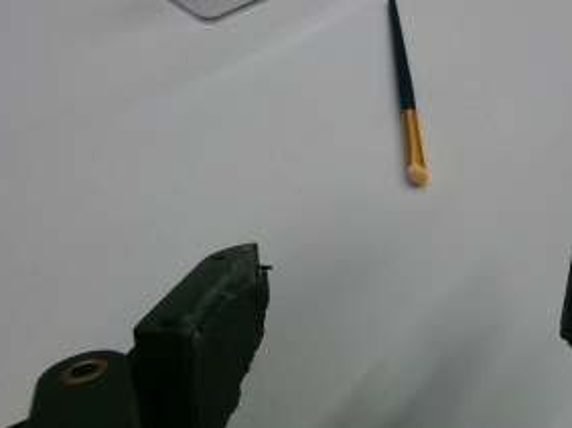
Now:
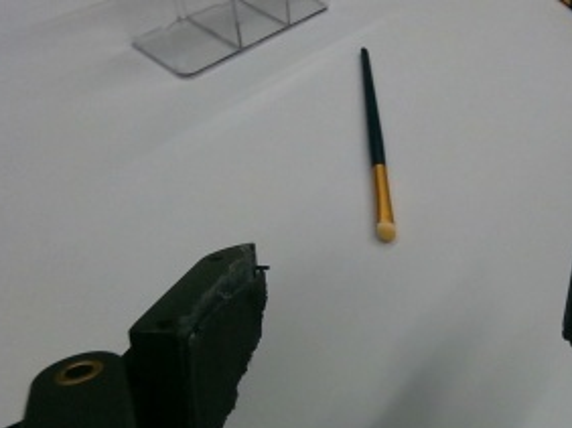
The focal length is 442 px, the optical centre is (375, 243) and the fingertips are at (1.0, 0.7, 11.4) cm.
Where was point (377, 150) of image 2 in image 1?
[406, 95]
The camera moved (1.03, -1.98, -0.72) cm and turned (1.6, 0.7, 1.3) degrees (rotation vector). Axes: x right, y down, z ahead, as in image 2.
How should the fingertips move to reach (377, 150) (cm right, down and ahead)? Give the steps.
Match in image 1: (406, 95)
Lens distortion: small
Corrected for the turn = (406, 95) rotated by (-1.6, -0.7, -1.3) degrees = (397, 108)
Parallax in y = 108 - 150 = -42 px
Pixels from centre = 108 - 243 = -135 px
Depth = (focal length * move down - pixels from centre * move ahead) / parallax = (442 * (-1.98) - (-135) * (-0.72)) / (-42) = (-875.16 - 97.2) / (-42) = -972.36 / (-42) = 23.2 cm
Right of the camera = (x - centre x) * depth / focal length = (377 - 375) * 23.2 / 442 = 0.1 cm
Down from the camera = (y - centre y) * depth / focal length = (150 - 243) * 23.2 / 442 = -4.9 cm
From the fingertips = (right, down, depth) - fingertips = (0.1, -4.9, 23.2) - (1.0, 0.7, 11.4) = (-0.9, -5.6, 11.8) cm
Between the fingers? no
